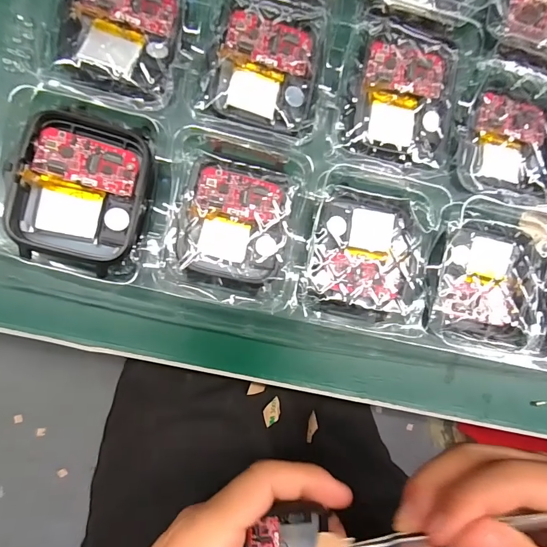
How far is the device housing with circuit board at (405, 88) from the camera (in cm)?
14.1
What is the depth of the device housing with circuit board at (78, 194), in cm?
12.4
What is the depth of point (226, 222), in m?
0.132
